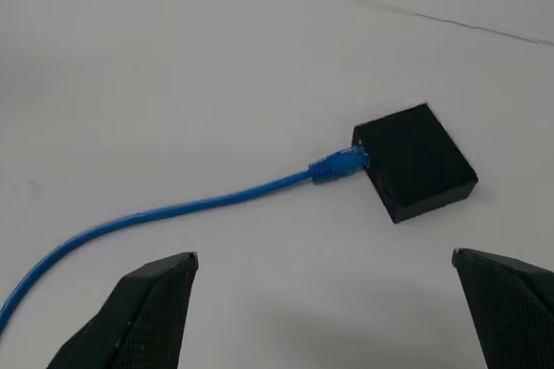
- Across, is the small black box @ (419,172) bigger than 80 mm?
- no
